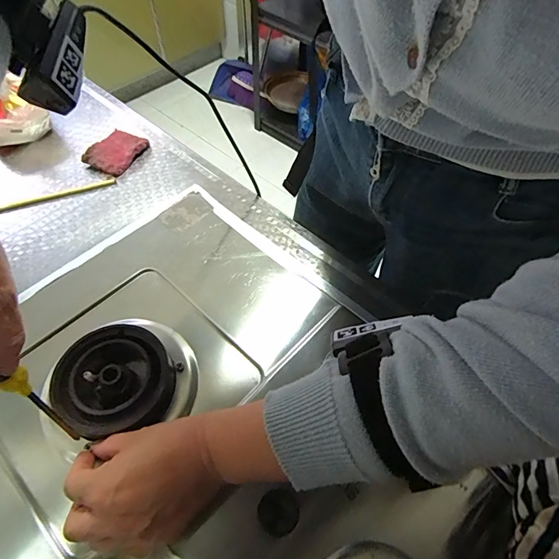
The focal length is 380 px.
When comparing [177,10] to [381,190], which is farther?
[177,10]

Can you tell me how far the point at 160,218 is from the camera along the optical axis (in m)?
0.49

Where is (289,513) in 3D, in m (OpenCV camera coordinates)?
(0.007, 0.177, 0.288)

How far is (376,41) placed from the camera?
21.7cm

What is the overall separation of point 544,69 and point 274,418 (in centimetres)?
21.9

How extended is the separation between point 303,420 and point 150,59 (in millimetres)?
2175

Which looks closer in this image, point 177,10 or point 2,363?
point 2,363

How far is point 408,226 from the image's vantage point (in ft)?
1.32

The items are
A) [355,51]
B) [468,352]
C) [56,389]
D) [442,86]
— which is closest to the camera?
[468,352]

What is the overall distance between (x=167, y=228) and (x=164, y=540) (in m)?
0.33

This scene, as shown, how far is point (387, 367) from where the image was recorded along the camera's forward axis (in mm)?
209

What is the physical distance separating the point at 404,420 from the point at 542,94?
15.8cm

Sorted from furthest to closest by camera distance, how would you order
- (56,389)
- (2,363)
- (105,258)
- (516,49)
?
(105,258) → (56,389) → (2,363) → (516,49)

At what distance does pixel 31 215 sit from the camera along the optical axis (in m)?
0.49

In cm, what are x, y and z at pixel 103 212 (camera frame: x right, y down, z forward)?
(-23.3, -8.8, 50.9)

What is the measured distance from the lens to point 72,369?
0.35 m

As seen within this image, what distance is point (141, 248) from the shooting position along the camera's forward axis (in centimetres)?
45.9

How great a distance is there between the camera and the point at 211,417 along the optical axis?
0.905ft

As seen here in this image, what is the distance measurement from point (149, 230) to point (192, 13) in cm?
204.7

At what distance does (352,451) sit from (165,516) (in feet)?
0.50

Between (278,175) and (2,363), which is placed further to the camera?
(278,175)

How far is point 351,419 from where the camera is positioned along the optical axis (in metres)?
0.21

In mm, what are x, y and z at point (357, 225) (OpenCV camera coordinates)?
(113, -78, 552)
